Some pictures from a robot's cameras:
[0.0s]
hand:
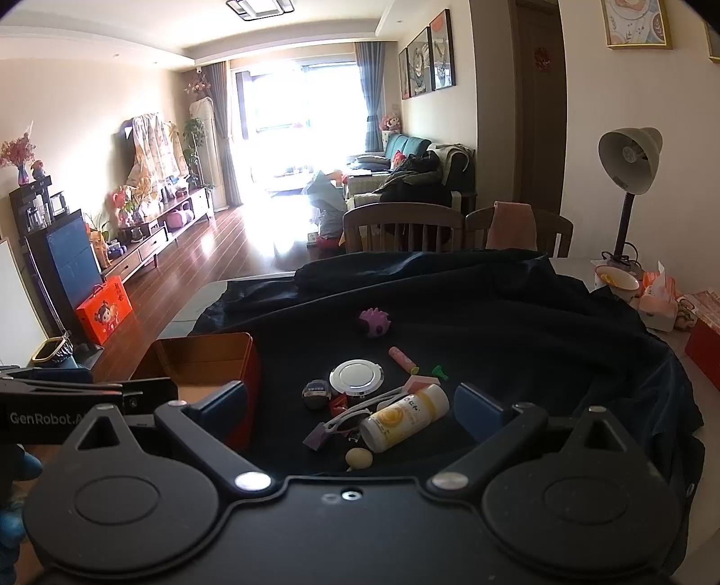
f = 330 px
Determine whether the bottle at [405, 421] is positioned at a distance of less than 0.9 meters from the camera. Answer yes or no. Yes
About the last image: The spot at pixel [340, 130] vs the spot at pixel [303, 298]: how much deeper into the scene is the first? Around 3.864 meters
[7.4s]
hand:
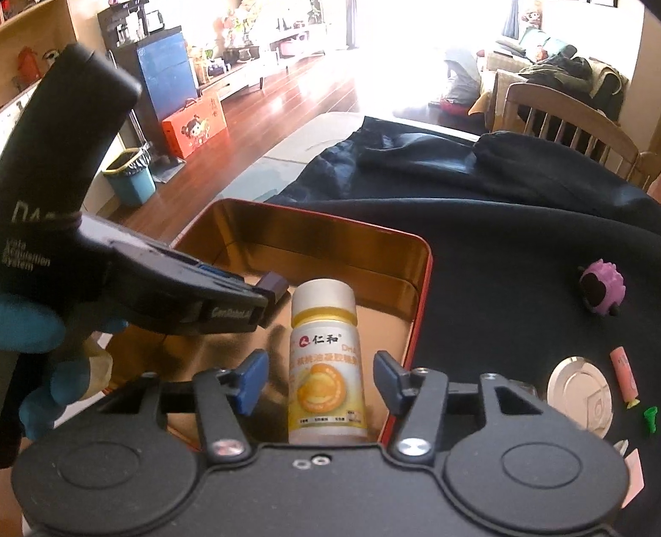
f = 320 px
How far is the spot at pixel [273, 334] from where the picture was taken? Around 0.243 meters
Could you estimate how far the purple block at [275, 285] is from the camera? Around 0.244 meters
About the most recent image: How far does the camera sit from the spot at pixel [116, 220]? Around 1.555 meters
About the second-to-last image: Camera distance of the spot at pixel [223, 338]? Around 0.505 meters
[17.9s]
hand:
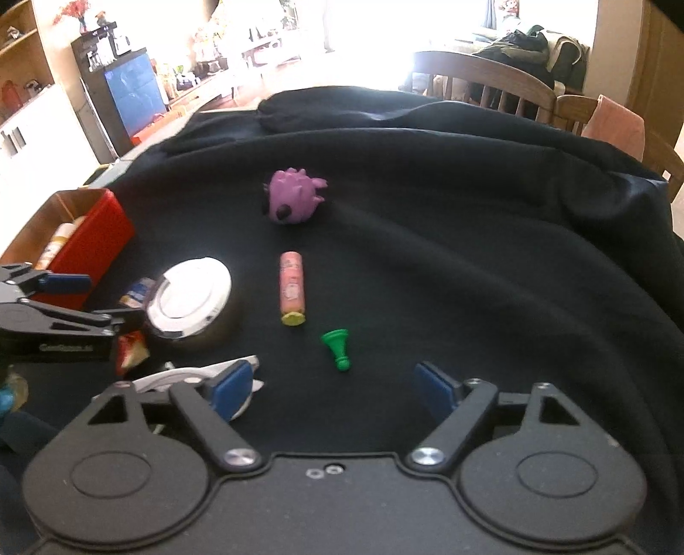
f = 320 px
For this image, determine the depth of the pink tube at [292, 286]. Around 0.230 meters
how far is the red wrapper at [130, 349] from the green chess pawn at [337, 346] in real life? Around 0.156 meters
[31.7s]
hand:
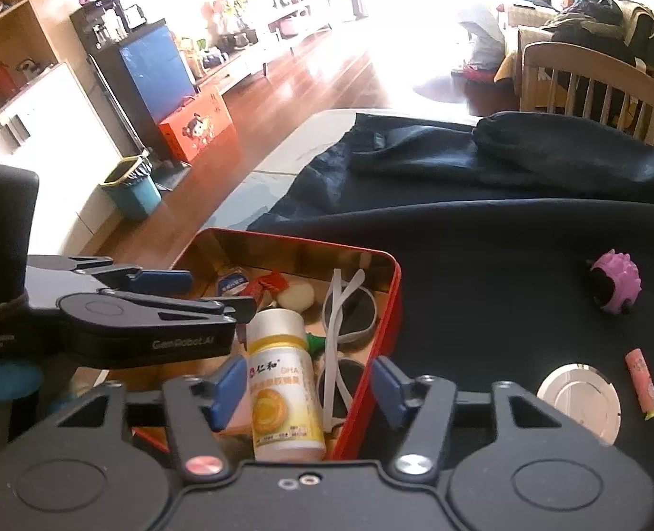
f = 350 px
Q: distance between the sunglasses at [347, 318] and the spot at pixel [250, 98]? Around 2.838 meters
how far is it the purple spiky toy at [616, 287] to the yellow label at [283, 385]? Around 0.273 meters
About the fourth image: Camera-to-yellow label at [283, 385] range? Around 0.213 meters
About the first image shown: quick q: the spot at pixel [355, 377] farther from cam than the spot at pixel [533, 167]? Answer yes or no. No
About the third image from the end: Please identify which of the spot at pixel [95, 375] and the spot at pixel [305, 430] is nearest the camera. The spot at pixel [95, 375]
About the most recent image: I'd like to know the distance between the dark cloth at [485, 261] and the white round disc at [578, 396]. Around 0.146 meters
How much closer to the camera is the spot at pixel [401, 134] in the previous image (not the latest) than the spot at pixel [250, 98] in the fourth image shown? 2.376 meters
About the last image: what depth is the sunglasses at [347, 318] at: Around 0.271 meters
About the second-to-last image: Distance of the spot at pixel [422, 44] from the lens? Around 1.766 meters
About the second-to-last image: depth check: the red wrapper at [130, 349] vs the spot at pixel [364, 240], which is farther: The spot at pixel [364, 240]
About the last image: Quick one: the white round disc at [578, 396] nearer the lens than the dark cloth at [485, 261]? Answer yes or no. Yes
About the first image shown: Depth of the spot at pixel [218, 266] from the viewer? Around 2.972 meters
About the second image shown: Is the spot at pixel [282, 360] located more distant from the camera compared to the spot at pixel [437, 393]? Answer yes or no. Yes
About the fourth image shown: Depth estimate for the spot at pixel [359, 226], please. Around 0.318 meters
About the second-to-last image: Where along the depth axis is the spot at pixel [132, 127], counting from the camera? Around 1.712 meters
